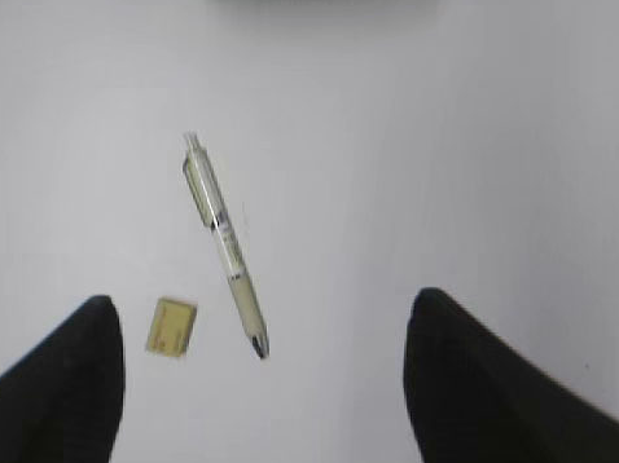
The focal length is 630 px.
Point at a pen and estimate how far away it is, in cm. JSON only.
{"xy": [200, 175], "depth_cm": 38.2}
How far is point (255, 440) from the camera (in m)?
0.391
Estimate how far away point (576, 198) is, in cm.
38.8
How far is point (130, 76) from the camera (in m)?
0.390
